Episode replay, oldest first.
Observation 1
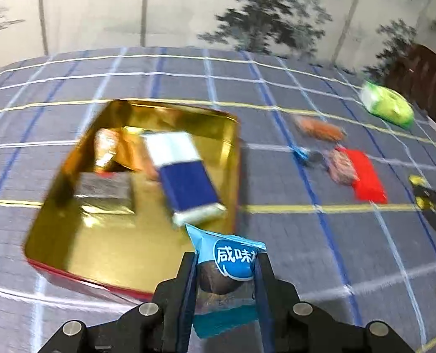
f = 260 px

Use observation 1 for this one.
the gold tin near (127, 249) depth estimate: 232 millimetres
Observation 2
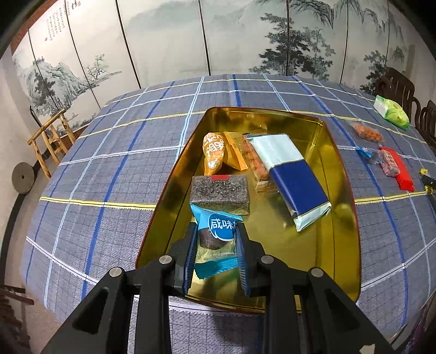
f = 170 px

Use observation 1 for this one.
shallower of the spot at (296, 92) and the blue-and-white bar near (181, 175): the blue-and-white bar near (181, 175)
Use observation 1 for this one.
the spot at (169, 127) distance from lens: 347 millimetres
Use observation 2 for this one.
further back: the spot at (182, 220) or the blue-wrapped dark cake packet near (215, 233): the spot at (182, 220)
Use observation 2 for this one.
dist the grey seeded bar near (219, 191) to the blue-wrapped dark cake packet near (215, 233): 64 millimetres
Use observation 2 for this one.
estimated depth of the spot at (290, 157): 181 millimetres
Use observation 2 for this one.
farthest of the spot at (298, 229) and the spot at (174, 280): the spot at (298, 229)
